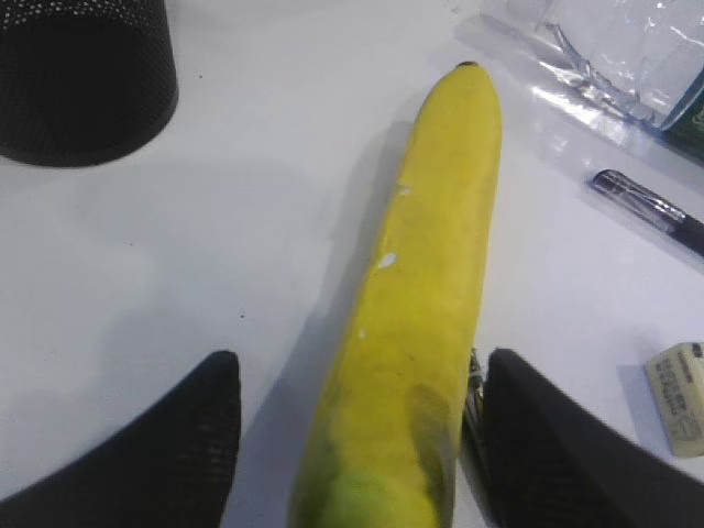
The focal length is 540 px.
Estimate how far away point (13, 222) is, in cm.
18.5
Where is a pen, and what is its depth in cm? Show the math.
Pixel: (663, 215)
Opposite edges: (645, 220), (660, 197)
Span in pixels = √((660 − 645)² + (220 − 197)²) = 27 px
Physical span ≈ 1.1 cm
Distance from the camera = focal length × physical span ÷ span in pixels = 540 × 1.1 ÷ 27 = 22.0 cm
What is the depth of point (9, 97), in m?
0.172
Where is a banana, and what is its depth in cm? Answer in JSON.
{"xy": [382, 398], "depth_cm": 12.5}
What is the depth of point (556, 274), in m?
0.210
